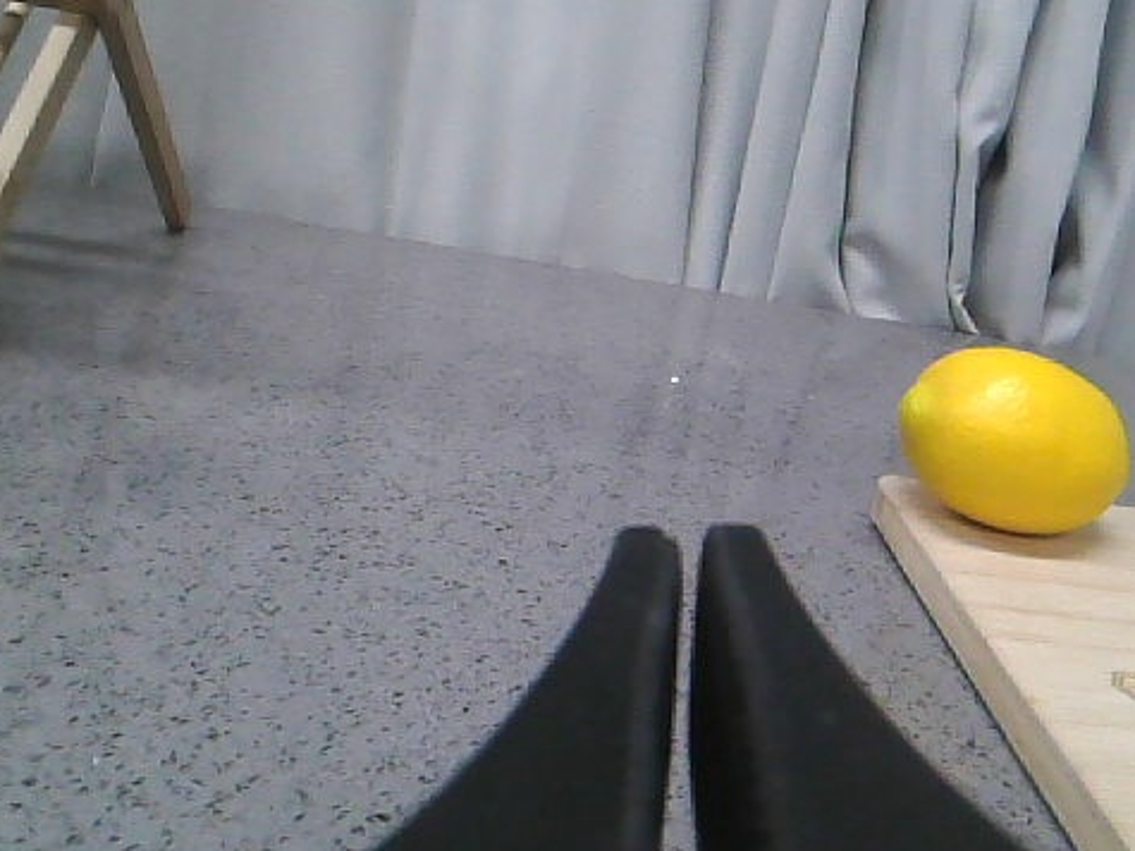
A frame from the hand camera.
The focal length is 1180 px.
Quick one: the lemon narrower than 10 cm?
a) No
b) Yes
b
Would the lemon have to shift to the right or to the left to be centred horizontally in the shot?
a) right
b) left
b
